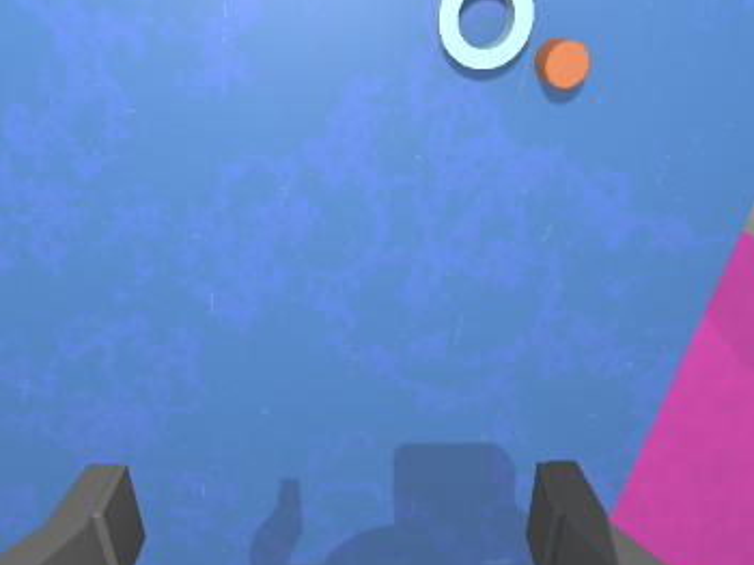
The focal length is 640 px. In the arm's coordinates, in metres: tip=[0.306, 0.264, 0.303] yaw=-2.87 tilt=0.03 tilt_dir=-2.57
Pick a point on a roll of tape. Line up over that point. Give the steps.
Roll of tape: pixel (513, 22)
Going straight down, the gripper lands at: (344, 173)
Offset right in the image ≈ 0.097 m
Offset up in the image ≈ 0.086 m
Image right, in the arm's axes = (cos(yaw), sin(yaw)) = (cos(-2.87), sin(-2.87)) = (-0.963, -0.268)
Image up, in the arm's axes = (-sin(yaw), cos(yaw)) = (0.268, -0.963)
Move = offset right * image right + offset up * image up = 0.097 * (-0.963, -0.268) + 0.086 * (0.268, -0.963) = (-0.070, -0.109) m
Target = tip + move = (0.306, 0.264) + (-0.070, -0.109) = (0.236, 0.155) m
Length of the move = sqrt((-0.070)^2 + (-0.109)^2) = 0.130 m
Lined up before moving (within 0.02 m)? 0.130 >= 0.02, so no
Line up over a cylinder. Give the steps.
Cylinder: pixel (561, 63)
Going straight down, the gripper lands at: (344, 173)
Offset right in the image ≈ 0.123 m
Offset up in the image ≈ 0.066 m
Image right, in the arm's axes = (cos(yaw), sin(yaw)) = (cos(-2.87), sin(-2.87)) = (-0.963, -0.268)
Image up, in the arm's axes = (-sin(yaw), cos(yaw)) = (0.268, -0.963)
Move = offset right * image right + offset up * image up = 0.123 * (-0.963, -0.268) + 0.066 * (0.268, -0.963) = (-0.101, -0.097) m
Target = tip + move = (0.306, 0.264) + (-0.101, -0.097) = (0.205, 0.167) m
Length of the move = sqrt((-0.101)^2 + (-0.097)^2) = 0.140 m
Lined up before moving (within 0.02 m)? 0.140 >= 0.02, so no
